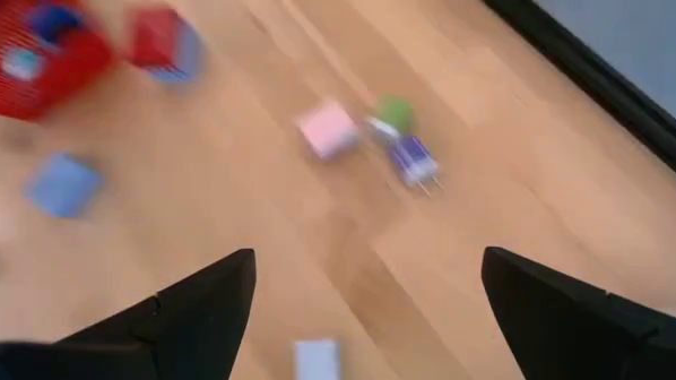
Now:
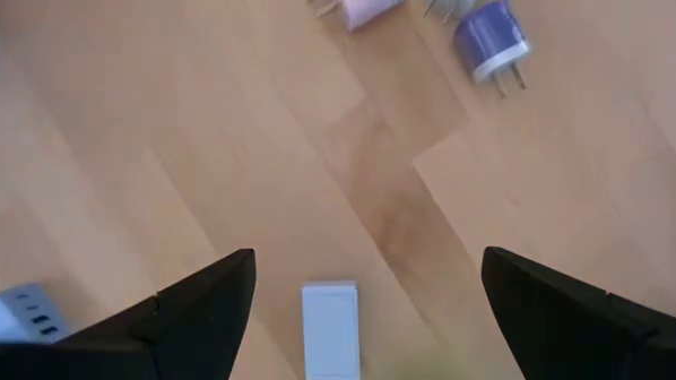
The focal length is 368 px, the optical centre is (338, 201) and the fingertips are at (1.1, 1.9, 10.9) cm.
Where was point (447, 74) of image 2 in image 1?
[390, 185]
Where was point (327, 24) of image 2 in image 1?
[307, 159]
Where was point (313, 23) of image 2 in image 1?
[298, 158]
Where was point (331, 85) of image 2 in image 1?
[312, 198]
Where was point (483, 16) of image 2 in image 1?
[402, 146]
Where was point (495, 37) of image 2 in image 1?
[411, 154]
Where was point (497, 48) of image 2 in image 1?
[414, 160]
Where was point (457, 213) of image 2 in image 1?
[412, 285]
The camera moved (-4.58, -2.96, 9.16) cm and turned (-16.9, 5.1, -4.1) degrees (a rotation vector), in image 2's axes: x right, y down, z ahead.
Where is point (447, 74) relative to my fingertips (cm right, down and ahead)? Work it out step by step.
Same point in image 1: (390, 185)
Lens distortion: small
With the camera's turn undone = (390, 185) rotated by (16.9, -5.1, 4.1) degrees = (364, 75)
Disparity in x = 364 - 447 = -83 px
Pixels from centre = 364 - 338 = 26 px
Depth = (focal length * move right - pixels from centre * move ahead) / disparity = (368 * (-4.58) - 26 * 9.16) / (-83) = (-1685.44 - 238.16) / (-83) = -1923.6 / (-83) = 23.2 cm
Right of the camera = (x - centre x) * depth / focal length = (447 - 338) * 23.2 / 368 = 6.9 cm
Down from the camera = (y - centre y) * depth / focal length = (74 - 201) * 23.2 / 368 = -8.0 cm
From the fingertips = (right, down, depth) - fingertips = (6.9, -8.0, 23.2) - (1.1, 1.9, 10.9) = (5.8, -9.9, 12.3) cm
Between the fingers? no
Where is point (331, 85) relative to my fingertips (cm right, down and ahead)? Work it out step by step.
Same point in image 1: (312, 198)
Lens distortion: small
With the camera's turn undone = (312, 198) rotated by (16.9, -5.1, 4.1) degrees = (281, 82)
Disparity in x = 281 - 331 = -50 px
Pixels from centre = 281 - 338 = -57 px
Depth = (focal length * move right - pixels from centre * move ahead) / disparity = (368 * (-4.58) - (-57) * 9.16) / (-50) = (-1685.44 - (-522.12)) / (-50) = -1163.32 / (-50) = 23.3 cm
Right of the camera = (x - centre x) * depth / focal length = (331 - 338) * 23.3 / 368 = -0.4 cm
Down from the camera = (y - centre y) * depth / focal length = (85 - 201) * 23.3 / 368 = -7.3 cm
From the fingertips = (right, down, depth) - fingertips = (-0.4, -7.3, 23.3) - (1.1, 1.9, 10.9) = (-1.5, -9.2, 12.4) cm
Between the fingers? no
